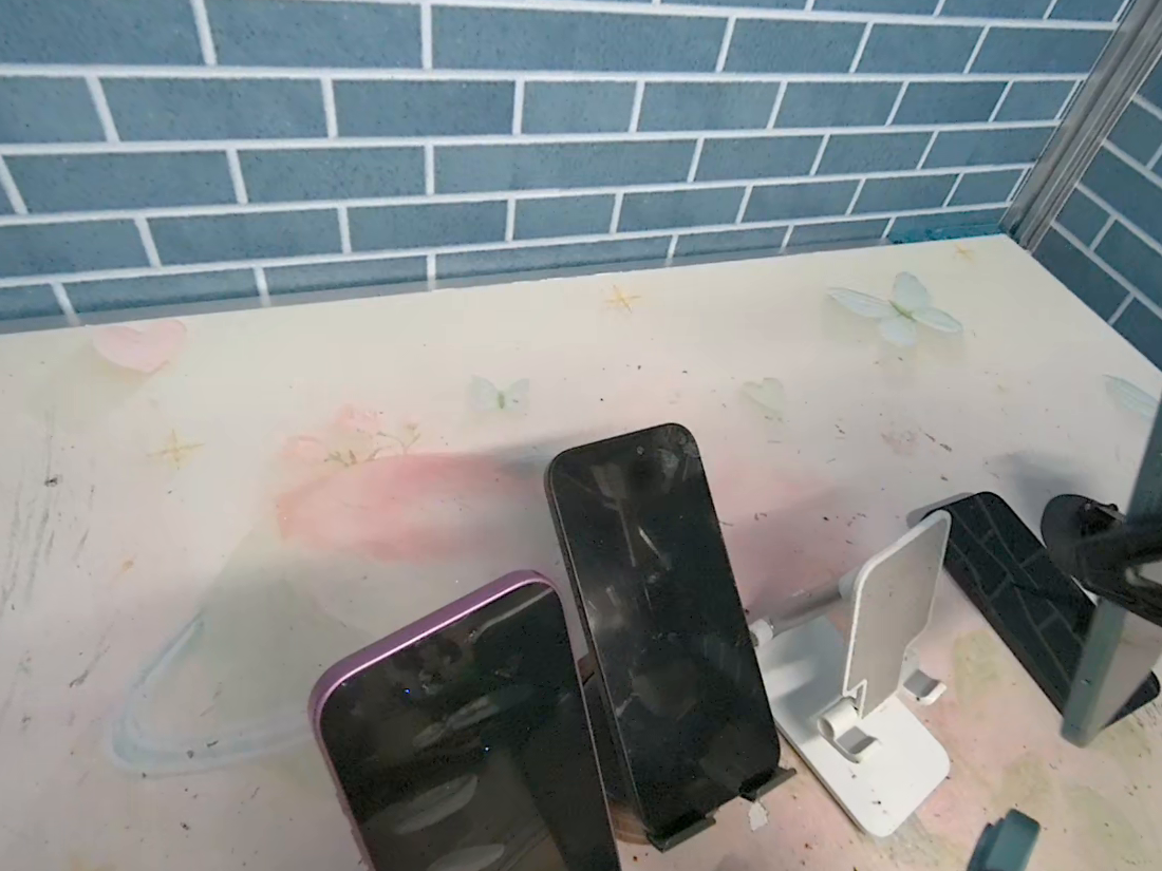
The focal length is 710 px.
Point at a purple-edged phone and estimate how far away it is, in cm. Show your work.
Location: (452, 723)
Endpoints: (369, 869), (599, 781)
Size in pixels = √((599 - 369)² + (869 - 781)²) = 246 px
Actual size ≈ 7.2 cm
Distance = focal length · actual size / size in pixels = 710 · 7.2 / 246 = 20.8 cm
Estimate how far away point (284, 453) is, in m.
0.428
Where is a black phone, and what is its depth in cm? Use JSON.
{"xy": [683, 729], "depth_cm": 29.0}
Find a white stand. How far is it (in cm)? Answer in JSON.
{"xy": [854, 733], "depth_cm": 36.1}
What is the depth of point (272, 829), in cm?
30.7
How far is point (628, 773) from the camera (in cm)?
28.0
